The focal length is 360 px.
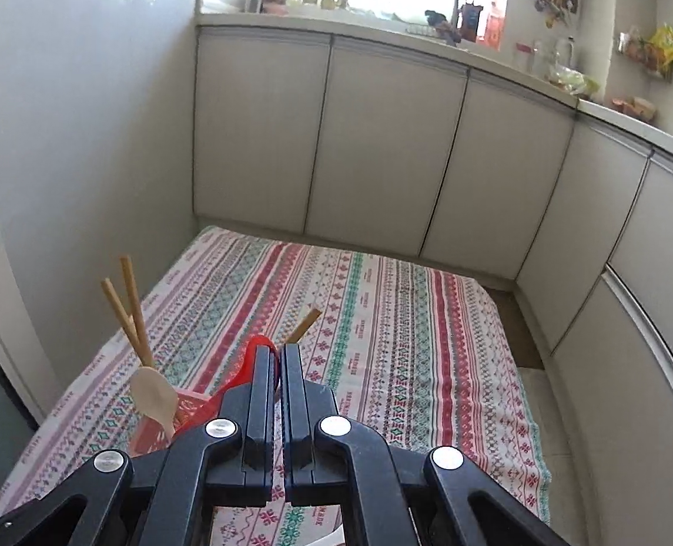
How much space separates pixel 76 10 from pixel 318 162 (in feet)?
2.637

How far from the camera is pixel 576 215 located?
2.989 feet

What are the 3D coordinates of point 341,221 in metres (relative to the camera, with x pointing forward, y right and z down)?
(1.179, 0.019, -0.170)

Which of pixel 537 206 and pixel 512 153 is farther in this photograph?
pixel 537 206

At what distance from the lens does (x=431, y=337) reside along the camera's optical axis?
562mm

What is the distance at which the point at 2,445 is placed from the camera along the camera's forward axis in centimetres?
29.8

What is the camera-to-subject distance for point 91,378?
0.353 meters

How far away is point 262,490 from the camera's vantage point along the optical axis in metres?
0.065

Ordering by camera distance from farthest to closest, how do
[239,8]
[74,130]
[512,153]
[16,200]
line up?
[239,8] > [512,153] > [74,130] > [16,200]

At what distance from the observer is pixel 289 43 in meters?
0.869

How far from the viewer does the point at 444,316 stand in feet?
1.992

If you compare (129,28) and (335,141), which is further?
(335,141)

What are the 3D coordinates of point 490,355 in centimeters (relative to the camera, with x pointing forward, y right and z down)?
(54.8, 25.8, 13.5)

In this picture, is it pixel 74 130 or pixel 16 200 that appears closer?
pixel 16 200

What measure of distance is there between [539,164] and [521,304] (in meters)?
0.514

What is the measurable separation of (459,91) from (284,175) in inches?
23.86

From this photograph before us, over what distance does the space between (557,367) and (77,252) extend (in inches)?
50.09

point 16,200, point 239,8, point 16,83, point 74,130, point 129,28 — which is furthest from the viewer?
point 239,8

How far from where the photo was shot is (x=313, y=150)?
104.9 centimetres

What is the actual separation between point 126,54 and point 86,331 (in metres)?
0.632

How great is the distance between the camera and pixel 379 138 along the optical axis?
101.7 cm

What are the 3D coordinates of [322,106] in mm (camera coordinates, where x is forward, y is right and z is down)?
(973, -27, -484)

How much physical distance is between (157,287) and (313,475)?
53.3 centimetres
